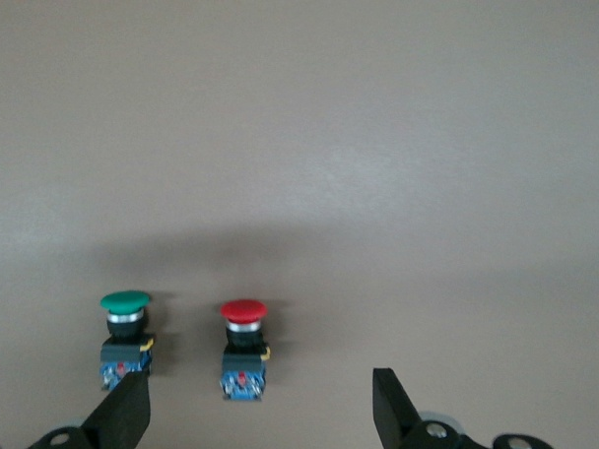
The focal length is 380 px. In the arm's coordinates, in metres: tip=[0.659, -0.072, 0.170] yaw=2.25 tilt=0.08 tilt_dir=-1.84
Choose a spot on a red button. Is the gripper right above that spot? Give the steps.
Red button: at (243, 350)
Going straight down, the gripper lands at: (280, 294)
Offset right in the image ≈ -0.030 m
Offset up in the image ≈ -0.042 m
Image right, in the arm's axes = (cos(yaw), sin(yaw)) = (cos(2.25), sin(2.25)) = (-0.628, 0.778)
Image up, in the arm's axes = (-sin(yaw), cos(yaw)) = (-0.778, -0.628)
Move = offset right × image right + offset up × image up = -0.030 × (-0.628, 0.778) + (-0.042) × (-0.778, -0.628) = (0.052, 0.003) m
Target = tip + move = (0.659, -0.072) + (0.052, 0.003) = (0.711, -0.069) m
Distance to move = √(0.052² + 0.003²) = 0.052 m
Lined up (within 0.02 m)? 0.052 ≥ 0.02, so no
